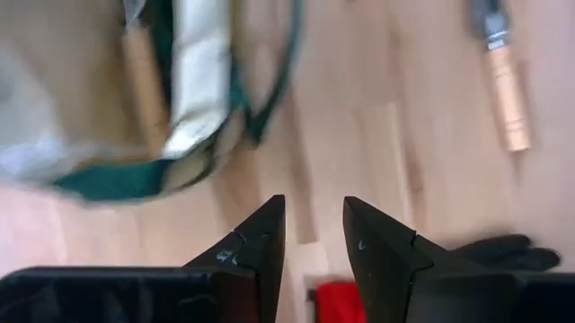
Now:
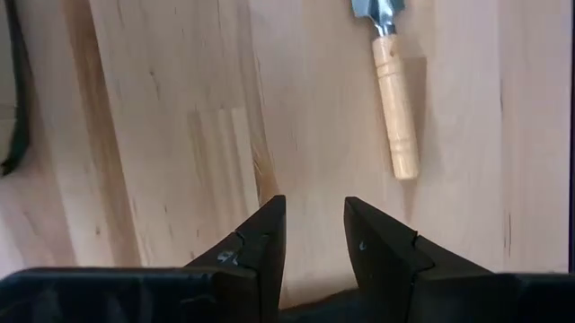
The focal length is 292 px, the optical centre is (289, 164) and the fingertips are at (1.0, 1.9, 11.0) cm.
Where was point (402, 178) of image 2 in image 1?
[514, 149]
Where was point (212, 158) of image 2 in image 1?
[372, 146]
